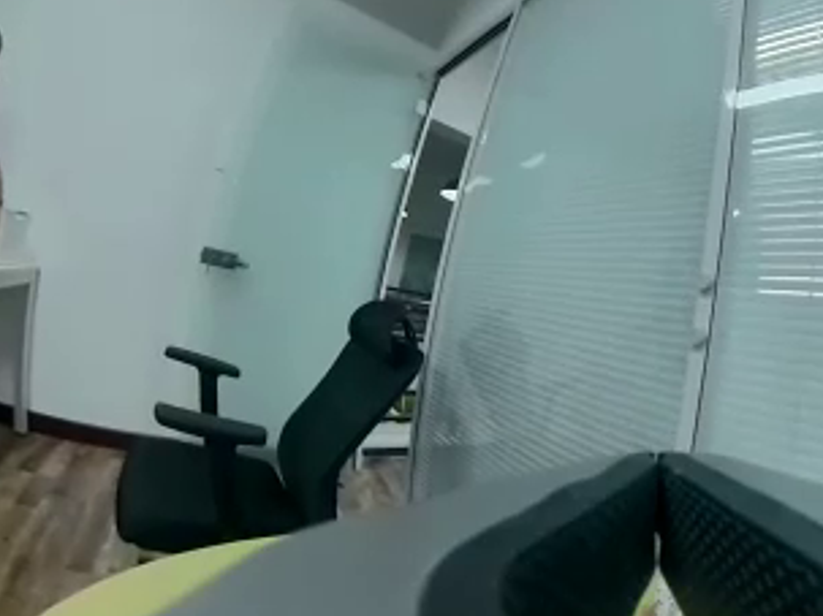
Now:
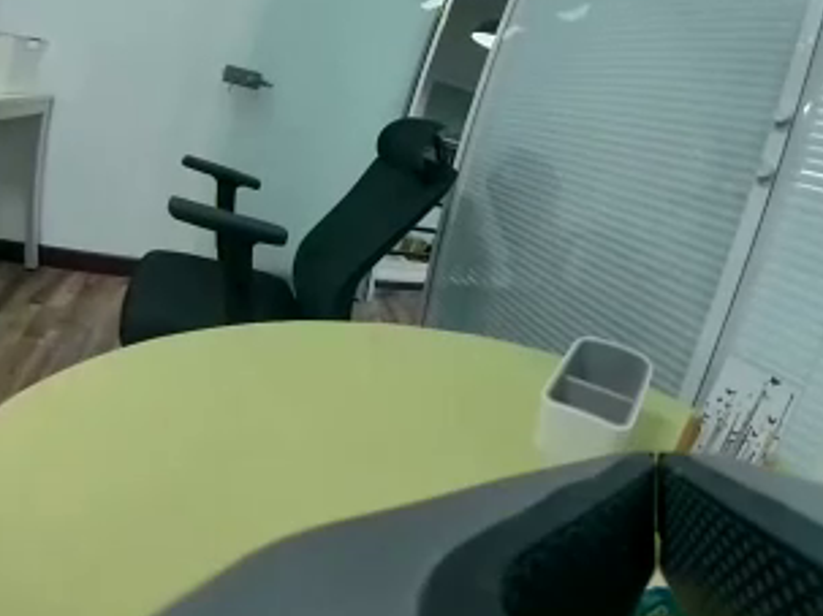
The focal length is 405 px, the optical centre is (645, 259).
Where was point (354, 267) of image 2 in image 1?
[335, 455]
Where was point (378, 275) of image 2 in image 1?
[365, 446]
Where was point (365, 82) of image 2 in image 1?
[337, 257]
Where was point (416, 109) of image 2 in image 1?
[387, 282]
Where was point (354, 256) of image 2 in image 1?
[335, 443]
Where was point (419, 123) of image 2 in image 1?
[388, 304]
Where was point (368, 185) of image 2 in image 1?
[343, 369]
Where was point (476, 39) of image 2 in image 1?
[443, 194]
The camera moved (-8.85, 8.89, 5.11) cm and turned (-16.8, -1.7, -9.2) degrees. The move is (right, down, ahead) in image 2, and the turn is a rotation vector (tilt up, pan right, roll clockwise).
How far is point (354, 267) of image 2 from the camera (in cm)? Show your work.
Match in image 1: (335, 455)
Lens distortion: too large to triangulate
Depth ≈ 87.2 cm
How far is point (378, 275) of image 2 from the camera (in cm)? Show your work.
Match in image 1: (365, 446)
Lens distortion: too large to triangulate
Depth ≈ 207.9 cm
